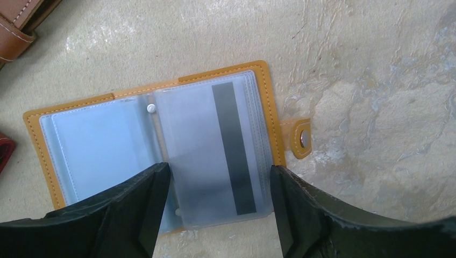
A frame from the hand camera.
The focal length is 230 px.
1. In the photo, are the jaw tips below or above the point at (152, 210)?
The jaw tips appear above the point at (152, 210) in the photo.
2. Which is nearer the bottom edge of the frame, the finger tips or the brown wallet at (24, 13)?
The finger tips are closer to the bottom edge than the brown wallet at (24, 13).
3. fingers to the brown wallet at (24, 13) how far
The gap is 14.1 cm.
